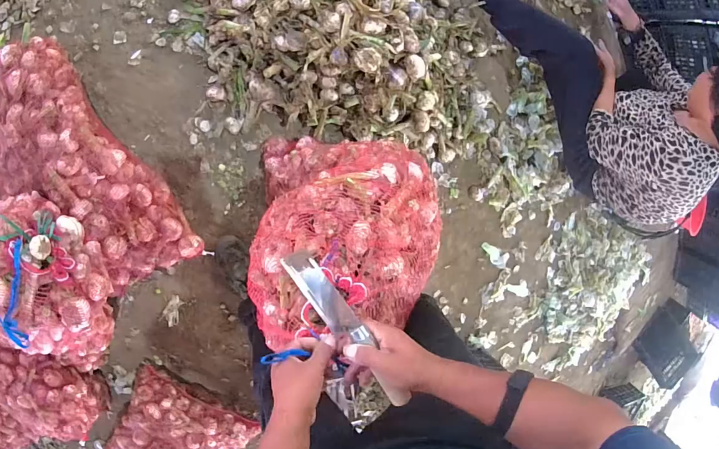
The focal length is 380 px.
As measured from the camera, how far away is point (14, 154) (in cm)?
58.9

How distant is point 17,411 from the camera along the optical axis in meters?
0.61

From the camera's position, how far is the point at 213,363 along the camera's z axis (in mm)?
1110

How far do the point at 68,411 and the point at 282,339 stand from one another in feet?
2.16

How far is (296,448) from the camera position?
15.04 inches

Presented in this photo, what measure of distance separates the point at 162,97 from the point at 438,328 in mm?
902

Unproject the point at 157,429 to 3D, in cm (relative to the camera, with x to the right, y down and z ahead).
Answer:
(-57.4, 60.3, 89.1)

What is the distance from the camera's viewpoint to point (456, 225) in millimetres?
1290

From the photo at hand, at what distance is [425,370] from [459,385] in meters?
0.05

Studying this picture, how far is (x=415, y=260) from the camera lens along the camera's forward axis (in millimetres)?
649

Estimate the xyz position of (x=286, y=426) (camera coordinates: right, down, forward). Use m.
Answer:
(-0.077, 0.232, 0.391)

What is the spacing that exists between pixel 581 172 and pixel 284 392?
3.500ft

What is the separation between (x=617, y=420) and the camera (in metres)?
0.29

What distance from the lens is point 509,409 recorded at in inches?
14.79

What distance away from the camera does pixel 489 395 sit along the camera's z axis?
39.3 cm

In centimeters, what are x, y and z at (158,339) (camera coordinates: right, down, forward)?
(-62.0, 35.7, 104.0)
